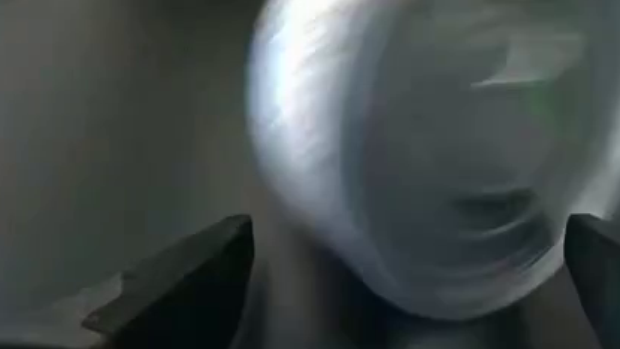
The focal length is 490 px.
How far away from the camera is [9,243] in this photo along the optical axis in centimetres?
13.4

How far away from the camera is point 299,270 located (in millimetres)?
130

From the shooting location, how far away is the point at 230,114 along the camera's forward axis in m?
0.146

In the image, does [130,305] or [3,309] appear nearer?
[130,305]

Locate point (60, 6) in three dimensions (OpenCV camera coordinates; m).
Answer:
(-0.078, -0.053, 0.159)

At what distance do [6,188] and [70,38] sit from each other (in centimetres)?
4.9

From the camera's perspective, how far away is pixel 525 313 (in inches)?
4.90

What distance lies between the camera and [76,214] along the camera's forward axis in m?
0.136

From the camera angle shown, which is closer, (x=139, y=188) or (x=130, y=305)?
(x=130, y=305)

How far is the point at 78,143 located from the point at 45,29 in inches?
1.66

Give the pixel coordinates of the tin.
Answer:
(468, 117)

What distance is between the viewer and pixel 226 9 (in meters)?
0.159

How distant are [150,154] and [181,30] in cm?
4.3

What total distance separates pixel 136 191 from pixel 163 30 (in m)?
0.053

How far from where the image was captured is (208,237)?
95 mm

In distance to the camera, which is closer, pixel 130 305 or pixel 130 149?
pixel 130 305

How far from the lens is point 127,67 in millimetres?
152

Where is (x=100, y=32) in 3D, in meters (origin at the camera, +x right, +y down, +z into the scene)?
(-0.064, -0.045, 0.156)
